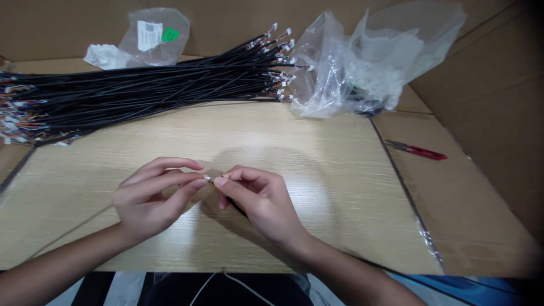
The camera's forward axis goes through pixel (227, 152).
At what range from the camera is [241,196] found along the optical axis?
12.3cm

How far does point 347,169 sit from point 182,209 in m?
0.297

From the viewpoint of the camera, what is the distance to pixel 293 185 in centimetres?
23.2

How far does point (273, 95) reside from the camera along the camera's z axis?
0.318 meters

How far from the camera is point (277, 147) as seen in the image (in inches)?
10.37

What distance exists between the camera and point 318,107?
0.259 m

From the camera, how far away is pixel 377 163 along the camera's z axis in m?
0.265

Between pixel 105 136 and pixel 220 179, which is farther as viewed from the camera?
pixel 105 136

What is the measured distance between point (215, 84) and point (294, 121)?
19.8 cm

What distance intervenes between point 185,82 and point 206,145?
0.541ft

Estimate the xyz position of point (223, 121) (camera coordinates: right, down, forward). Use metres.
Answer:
(-0.008, -0.087, 0.284)

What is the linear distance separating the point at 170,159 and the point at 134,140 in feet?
0.551

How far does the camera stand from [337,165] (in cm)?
25.5

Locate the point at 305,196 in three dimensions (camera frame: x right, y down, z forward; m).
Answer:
(0.132, 0.098, 0.225)

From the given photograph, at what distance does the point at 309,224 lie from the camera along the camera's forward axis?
20.7cm

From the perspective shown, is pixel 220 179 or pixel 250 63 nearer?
pixel 220 179

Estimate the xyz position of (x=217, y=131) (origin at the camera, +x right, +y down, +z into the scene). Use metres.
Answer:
(-0.019, -0.057, 0.271)

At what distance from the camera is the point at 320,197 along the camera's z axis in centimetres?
22.6

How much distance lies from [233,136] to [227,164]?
76 mm

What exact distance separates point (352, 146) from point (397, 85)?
202mm
